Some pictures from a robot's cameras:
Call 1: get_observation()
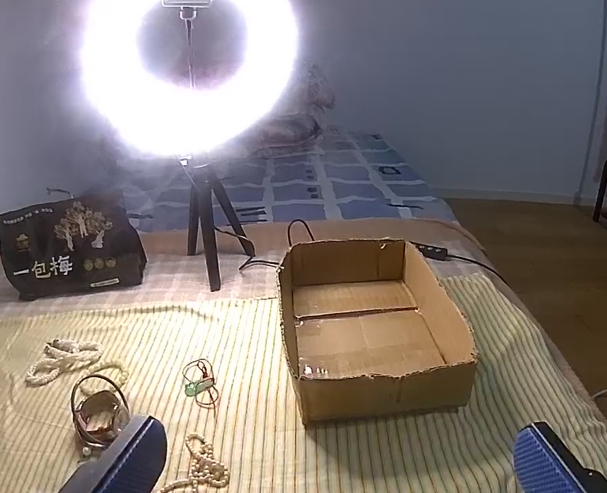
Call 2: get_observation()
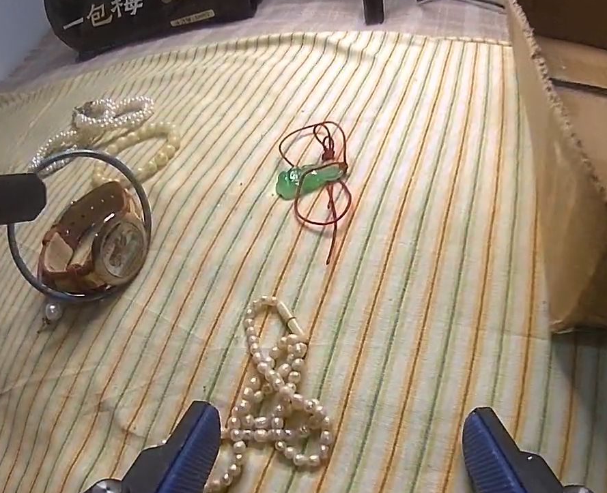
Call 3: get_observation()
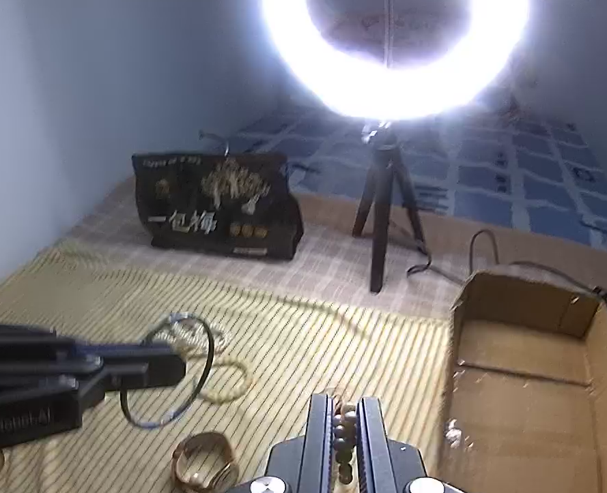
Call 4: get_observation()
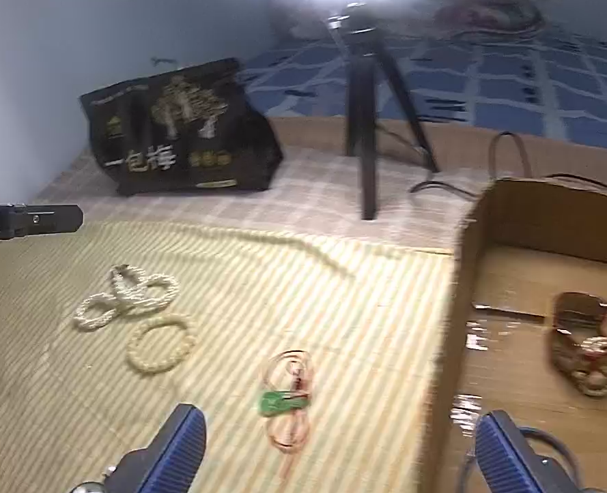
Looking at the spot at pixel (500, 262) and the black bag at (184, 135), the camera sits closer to the spot at pixel (500, 262).
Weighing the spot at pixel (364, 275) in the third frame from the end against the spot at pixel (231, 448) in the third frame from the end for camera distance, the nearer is the spot at pixel (231, 448) in the third frame from the end.
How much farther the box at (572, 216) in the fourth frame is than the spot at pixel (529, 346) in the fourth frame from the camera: 39 millimetres.
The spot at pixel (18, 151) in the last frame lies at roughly 559 millimetres from the camera.
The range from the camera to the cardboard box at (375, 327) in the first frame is 481 millimetres.
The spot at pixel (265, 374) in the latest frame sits 274 millimetres from the camera.
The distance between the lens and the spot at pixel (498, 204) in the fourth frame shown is 307 millimetres.
